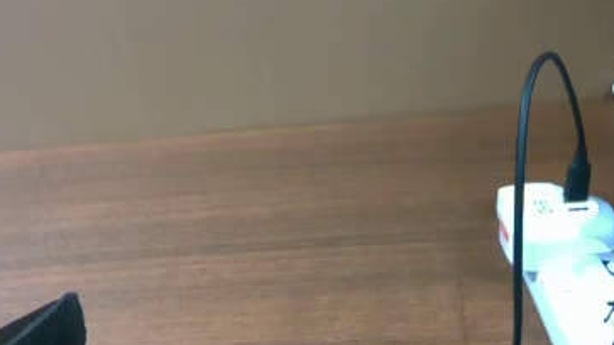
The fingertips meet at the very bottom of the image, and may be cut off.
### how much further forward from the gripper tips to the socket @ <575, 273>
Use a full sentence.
The gripper's remaining advance to be level with the socket @ <575, 273> is 0.197 m.

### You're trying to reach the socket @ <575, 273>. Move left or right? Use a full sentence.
With the gripper as reference, the socket @ <575, 273> sits to the right.

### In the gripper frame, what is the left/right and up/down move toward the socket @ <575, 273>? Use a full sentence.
To center the socket @ <575, 273> on the tool axis, the gripper moves 0.137 m to the right and 0.148 m down.

